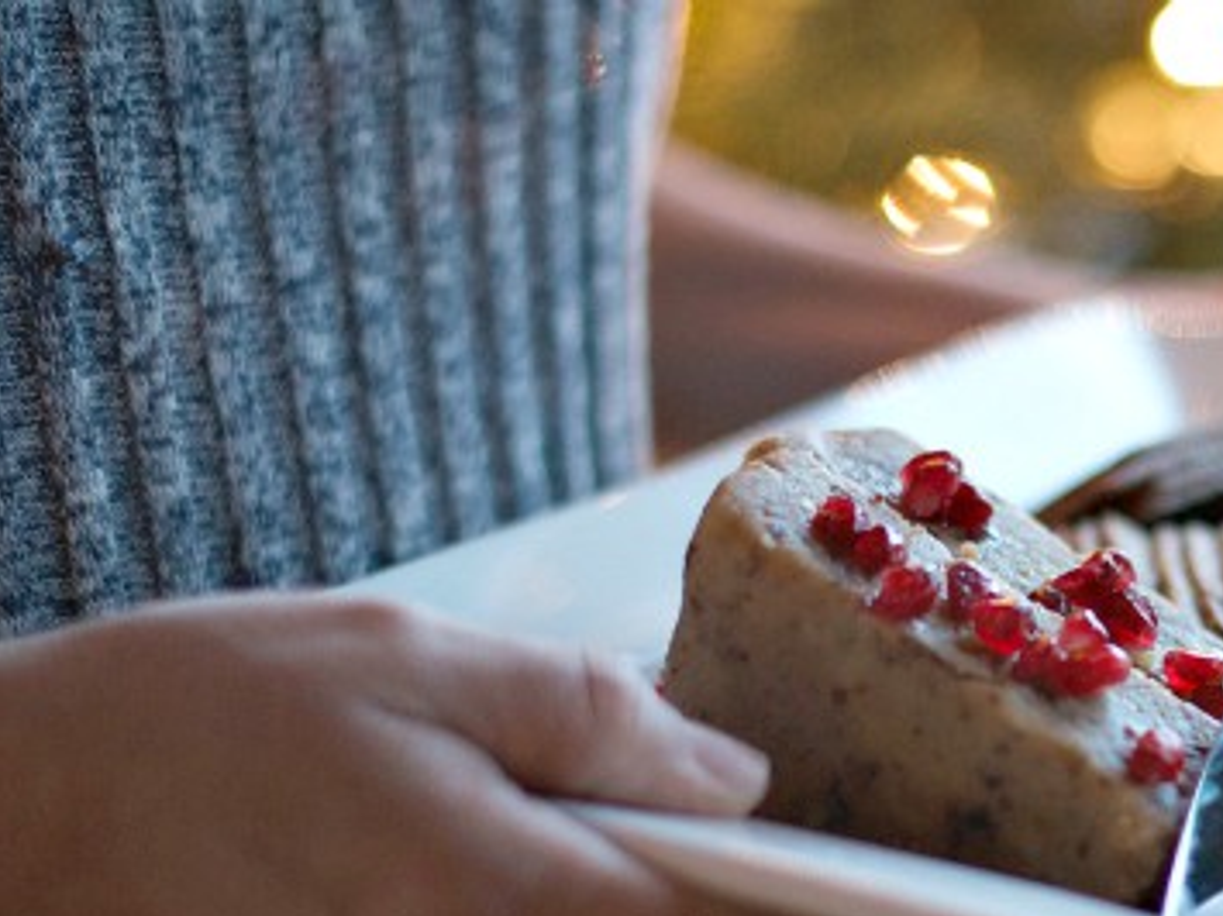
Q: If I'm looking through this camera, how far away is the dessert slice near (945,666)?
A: 0.634m
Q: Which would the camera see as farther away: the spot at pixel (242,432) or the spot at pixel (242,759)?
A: The spot at pixel (242,432)
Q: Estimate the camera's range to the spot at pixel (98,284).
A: 0.692m
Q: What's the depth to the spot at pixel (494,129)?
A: 0.752m
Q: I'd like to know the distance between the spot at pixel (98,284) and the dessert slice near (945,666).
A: 0.183m
